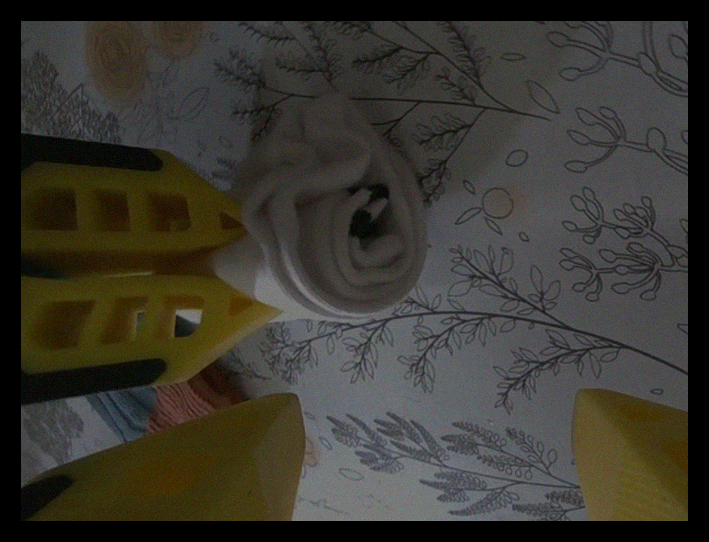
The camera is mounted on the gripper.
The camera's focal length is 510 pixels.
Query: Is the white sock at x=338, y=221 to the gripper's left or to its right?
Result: Left
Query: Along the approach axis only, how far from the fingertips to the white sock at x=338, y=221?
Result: 0.044 m
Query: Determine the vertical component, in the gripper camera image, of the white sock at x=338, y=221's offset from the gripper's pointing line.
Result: Up 0.019 m
